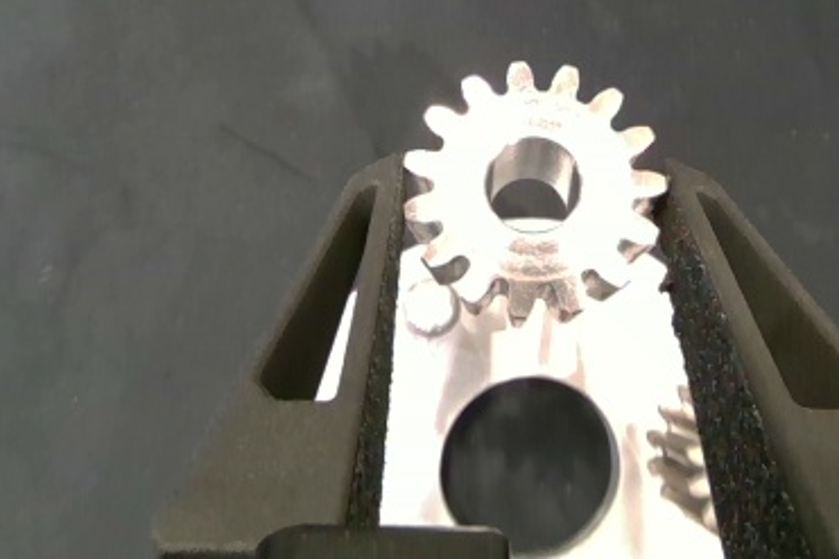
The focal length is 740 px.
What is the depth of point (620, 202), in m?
0.11
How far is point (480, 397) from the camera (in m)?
0.21
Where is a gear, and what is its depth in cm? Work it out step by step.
Pixel: (530, 136)
Edges: (504, 93), (572, 316)
Size in pixels = √((572 - 504)² + (316 - 93)²) = 233 px
Actual size ≈ 3.6 cm
Distance from the camera = focal length × actual size / size in pixels = 740 × 3.6 / 233 = 11.4 cm
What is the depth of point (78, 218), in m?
0.20
